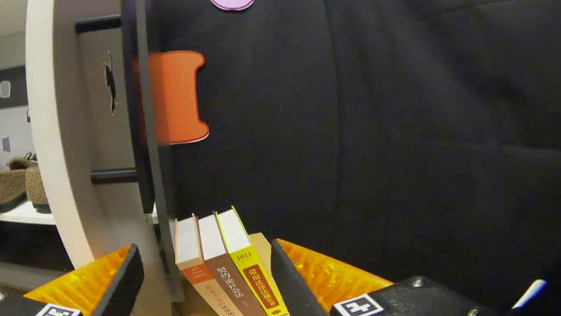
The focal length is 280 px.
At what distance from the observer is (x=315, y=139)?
99.8 cm

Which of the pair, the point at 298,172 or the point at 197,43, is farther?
the point at 298,172

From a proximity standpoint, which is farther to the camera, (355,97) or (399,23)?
(355,97)

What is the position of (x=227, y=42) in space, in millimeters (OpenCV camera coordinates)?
(-158, -428, 805)

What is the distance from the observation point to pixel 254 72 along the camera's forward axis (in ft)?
2.829

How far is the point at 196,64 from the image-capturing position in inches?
30.58

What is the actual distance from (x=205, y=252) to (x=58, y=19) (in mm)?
416

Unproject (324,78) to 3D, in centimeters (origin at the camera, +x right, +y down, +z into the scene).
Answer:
(17.8, -32.5, 97.1)

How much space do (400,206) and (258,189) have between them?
0.529m

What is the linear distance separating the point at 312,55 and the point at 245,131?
1.337 feet

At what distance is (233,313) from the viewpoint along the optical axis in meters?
0.456

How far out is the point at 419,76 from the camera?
0.779 meters

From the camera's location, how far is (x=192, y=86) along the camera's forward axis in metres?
0.786

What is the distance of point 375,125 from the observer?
0.953 m

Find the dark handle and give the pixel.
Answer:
[135, 104]

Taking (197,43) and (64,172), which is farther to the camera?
(197,43)

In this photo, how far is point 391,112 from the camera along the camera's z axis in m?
0.894

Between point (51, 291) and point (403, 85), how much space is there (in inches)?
38.69
